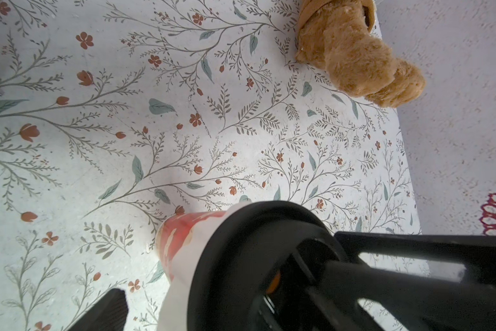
how should u move the fingers to reach the brown plush toy (side, height, depth)
The fingertips will meet the brown plush toy after a gripper-frame move of 160mm to the right, 102mm up and 261mm forward.
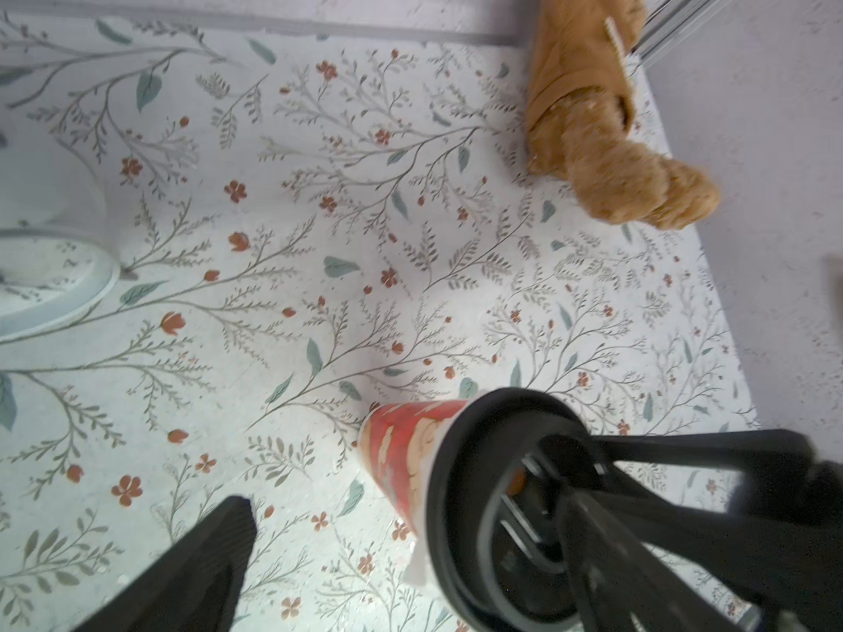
how should u move the fingers to reach the orange plush (side, height, depth)
The fingertips will meet the orange plush after a gripper-frame move of 183mm to the right, 45mm up and 255mm forward.
